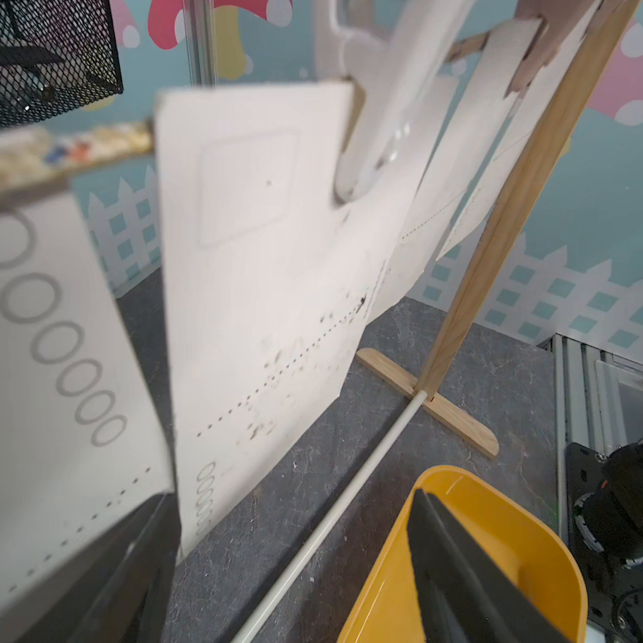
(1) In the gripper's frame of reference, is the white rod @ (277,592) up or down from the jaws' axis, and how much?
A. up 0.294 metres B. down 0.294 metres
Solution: B. down 0.294 metres
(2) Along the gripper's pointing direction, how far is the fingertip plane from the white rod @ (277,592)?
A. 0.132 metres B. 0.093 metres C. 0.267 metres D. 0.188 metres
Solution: A. 0.132 metres
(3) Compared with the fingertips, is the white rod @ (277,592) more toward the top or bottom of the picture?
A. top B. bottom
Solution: B. bottom
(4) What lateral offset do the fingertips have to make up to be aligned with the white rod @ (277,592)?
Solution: left 0.014 metres
